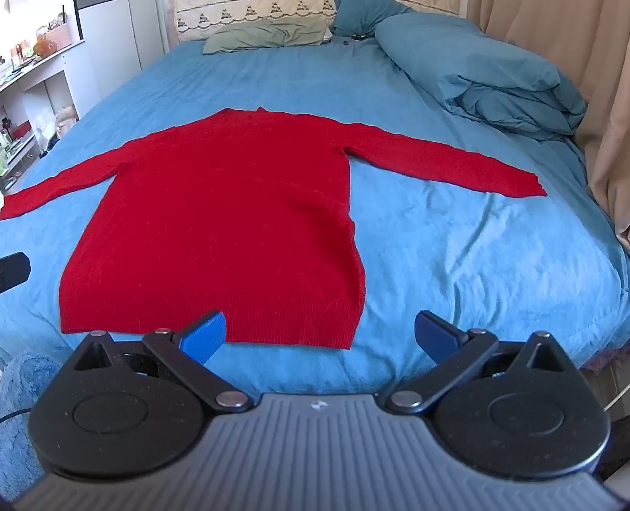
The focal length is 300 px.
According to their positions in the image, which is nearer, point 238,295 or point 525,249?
point 238,295

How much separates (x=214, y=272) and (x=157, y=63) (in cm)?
143.7

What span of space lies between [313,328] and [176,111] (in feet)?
2.502

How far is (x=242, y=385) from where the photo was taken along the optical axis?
286 mm

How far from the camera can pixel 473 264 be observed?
389 mm

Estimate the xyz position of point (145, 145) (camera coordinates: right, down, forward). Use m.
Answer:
(-0.404, -0.257, 0.583)

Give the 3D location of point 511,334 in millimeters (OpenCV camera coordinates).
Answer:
(259, 106, 318)

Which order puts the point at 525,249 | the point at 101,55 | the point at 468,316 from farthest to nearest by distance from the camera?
the point at 101,55
the point at 525,249
the point at 468,316

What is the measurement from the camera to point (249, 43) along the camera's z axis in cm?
116.6

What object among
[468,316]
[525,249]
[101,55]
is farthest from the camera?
[101,55]

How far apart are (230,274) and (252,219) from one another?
0.310ft

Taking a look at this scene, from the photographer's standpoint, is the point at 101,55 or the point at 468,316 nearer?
the point at 468,316

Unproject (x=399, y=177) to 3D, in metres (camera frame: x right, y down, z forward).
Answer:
(0.153, -0.142, 0.510)

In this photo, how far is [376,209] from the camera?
1.500ft

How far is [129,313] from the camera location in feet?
1.054

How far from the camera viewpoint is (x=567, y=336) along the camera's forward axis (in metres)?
0.302

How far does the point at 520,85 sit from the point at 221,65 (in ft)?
3.740

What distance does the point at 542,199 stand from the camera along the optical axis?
489 mm

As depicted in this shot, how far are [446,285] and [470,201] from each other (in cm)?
20.5

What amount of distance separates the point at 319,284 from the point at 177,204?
27.8 centimetres

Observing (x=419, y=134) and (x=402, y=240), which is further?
(x=419, y=134)

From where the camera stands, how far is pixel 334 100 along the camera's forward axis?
0.727 meters

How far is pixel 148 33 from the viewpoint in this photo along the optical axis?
1.260 m
